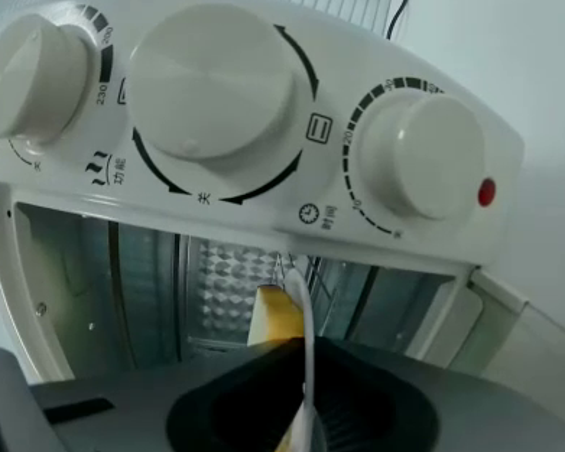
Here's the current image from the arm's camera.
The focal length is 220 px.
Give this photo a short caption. Gripper reaching into a white toaster oven
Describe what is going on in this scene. A wrist or hand-held camera looks at a white countertop oven with three large knobs and Chinese labels on its control panel. A dark gripper is at the bottom of the view, with a yellow and white item near its tips in front of the oven's interior. The inside of the oven shows metal racks and a dimpled metal surface.
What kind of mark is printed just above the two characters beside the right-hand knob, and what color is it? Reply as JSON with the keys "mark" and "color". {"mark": "clock symbol", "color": "black"}
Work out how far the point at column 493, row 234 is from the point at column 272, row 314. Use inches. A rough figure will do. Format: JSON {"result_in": 5}
